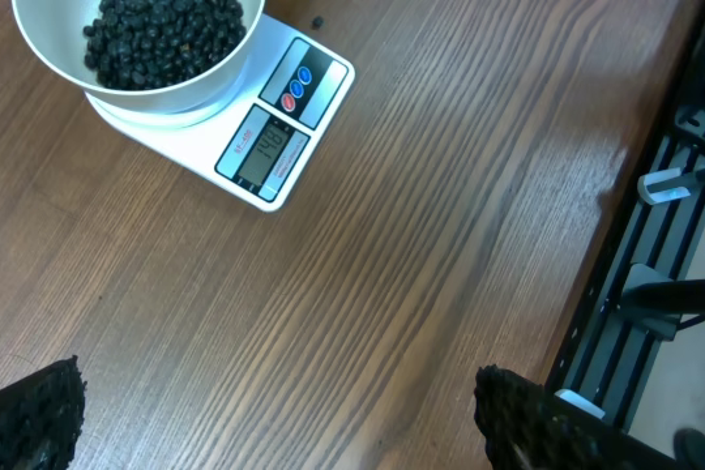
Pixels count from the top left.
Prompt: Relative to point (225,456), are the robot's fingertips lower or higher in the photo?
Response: higher

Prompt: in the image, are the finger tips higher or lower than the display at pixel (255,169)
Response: lower

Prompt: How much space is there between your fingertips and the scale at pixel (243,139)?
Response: approximately 0.277m

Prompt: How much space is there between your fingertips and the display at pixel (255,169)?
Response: approximately 0.267m

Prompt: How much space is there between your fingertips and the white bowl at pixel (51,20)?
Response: approximately 0.321m

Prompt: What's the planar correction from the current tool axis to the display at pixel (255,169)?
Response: left by 0.029m, then down by 0.031m

